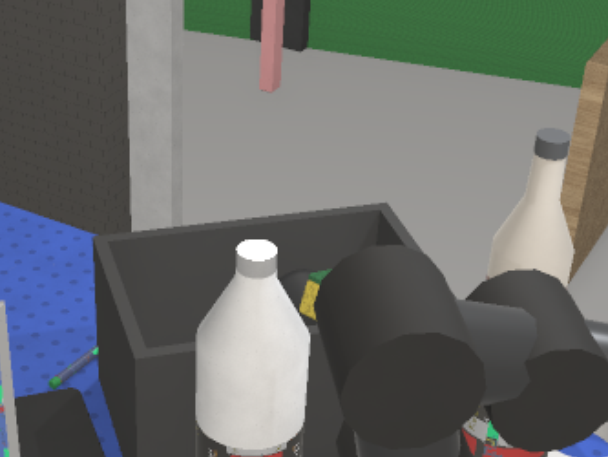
Q: what is distance of the bottle at (x=249, y=425) to the camera
A: about 98 cm
Q: Give me the depth of point (x=35, y=430).
A: about 122 cm
Q: Is point (x=55, y=351) farther from the camera than point (x=386, y=428)? (yes/no)
A: yes
Q: Between point (x=52, y=103) and point (x=41, y=370), which is further from where the shot was taken?
A: point (x=52, y=103)
Q: Check whether the distance from the camera to the phone at (x=61, y=448) is below 300 cm. (yes/no)
A: yes
Q: depth of point (x=335, y=302)
A: about 84 cm
Q: Distance, the phone at (x=61, y=448) to the bottle at (x=249, y=425)?
A: about 29 cm
